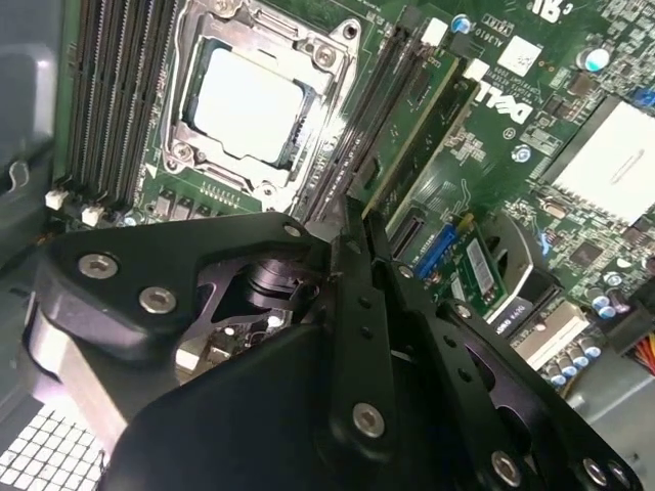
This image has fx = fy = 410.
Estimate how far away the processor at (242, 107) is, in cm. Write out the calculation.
Physical size ≈ 4.4 cm
Endpoints: (200, 89), (290, 129)
Apparent size = sqrt((290 - 200)^2 + (129 - 89)^2) = 98 px
Depth = focal length * physical size / apparent size = 410 * 4.4 / 98 = 18.4 cm
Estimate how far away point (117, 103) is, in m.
0.194
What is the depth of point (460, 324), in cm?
11.7
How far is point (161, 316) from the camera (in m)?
0.071
